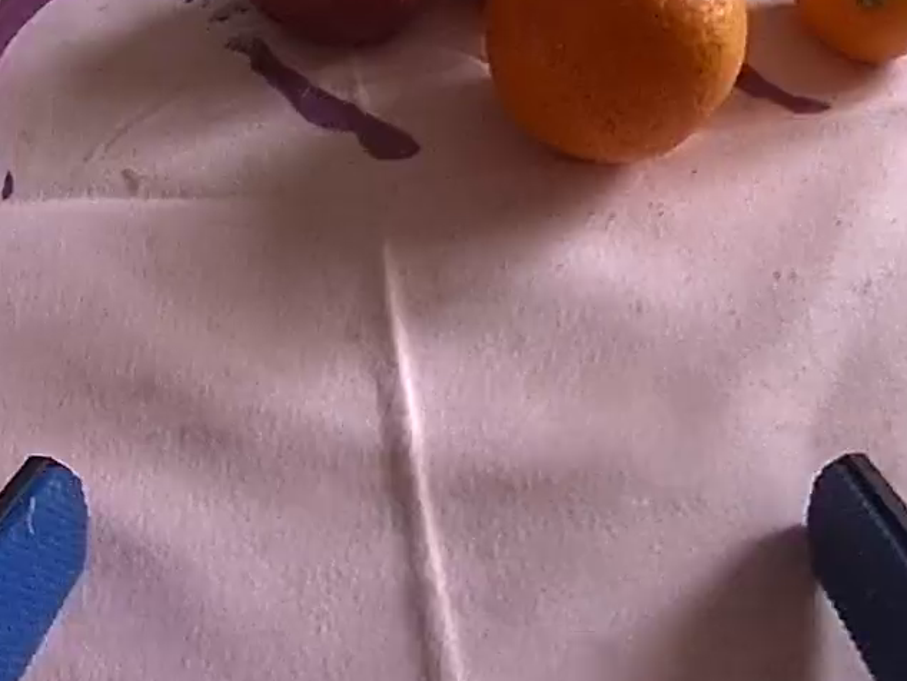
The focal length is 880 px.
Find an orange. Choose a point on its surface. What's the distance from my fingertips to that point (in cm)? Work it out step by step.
Where the fingertips would meet: at (444, 451), depth ~ 13.1 cm
Orange: at (613, 32), depth ~ 12.8 cm
Forward = object depth - fingertip depth = 12.8 - 13.1 = -0.3 cm
Right of the fingertips ~ 2.5 cm
Down from the fingertips ~ -6.3 cm
Total distance = sqrt(forward**2 + right**2 + down**2) = sqrt((-0.3)**2 + 2.5**2 + (-6.3)**2) = 6.8 cm
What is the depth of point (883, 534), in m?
0.088
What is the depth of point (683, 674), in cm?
10.0
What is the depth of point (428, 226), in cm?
14.6
